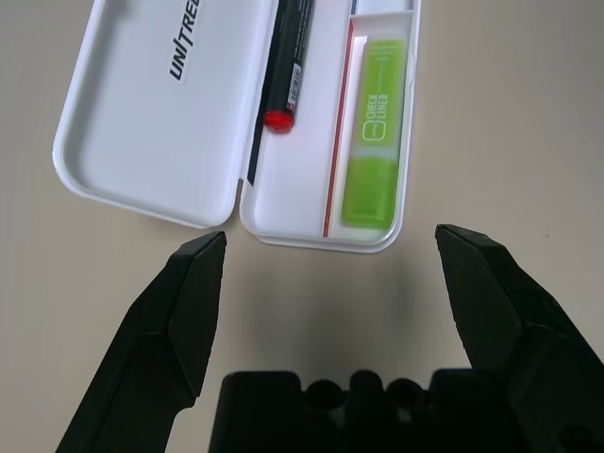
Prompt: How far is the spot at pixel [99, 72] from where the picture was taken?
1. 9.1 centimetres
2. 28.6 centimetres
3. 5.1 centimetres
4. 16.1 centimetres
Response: 4

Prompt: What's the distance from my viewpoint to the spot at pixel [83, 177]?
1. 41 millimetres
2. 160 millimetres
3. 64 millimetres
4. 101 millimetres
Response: 2

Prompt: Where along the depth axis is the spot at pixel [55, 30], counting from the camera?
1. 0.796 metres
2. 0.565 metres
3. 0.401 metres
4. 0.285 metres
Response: 4

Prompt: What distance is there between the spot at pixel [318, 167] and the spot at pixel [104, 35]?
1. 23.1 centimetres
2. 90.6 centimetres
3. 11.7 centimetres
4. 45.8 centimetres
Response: 3

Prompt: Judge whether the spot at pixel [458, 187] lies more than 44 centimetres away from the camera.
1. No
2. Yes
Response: 1

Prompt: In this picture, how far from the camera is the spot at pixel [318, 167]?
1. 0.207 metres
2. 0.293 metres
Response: 1

